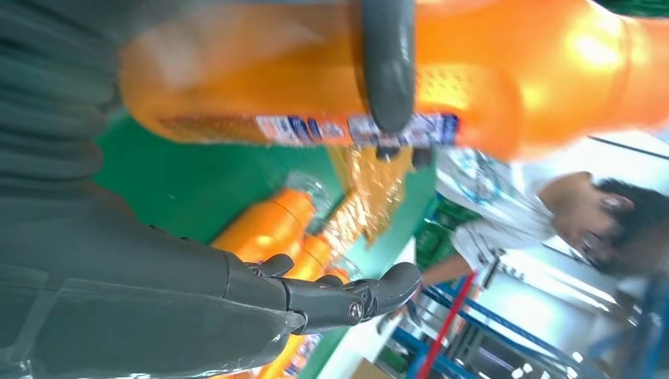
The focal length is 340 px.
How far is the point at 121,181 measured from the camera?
273 mm

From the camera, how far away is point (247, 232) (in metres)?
0.336

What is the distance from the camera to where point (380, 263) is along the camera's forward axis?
2.844 feet

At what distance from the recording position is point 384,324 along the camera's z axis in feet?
3.846

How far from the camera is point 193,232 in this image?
34.1 centimetres

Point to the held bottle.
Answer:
(489, 71)
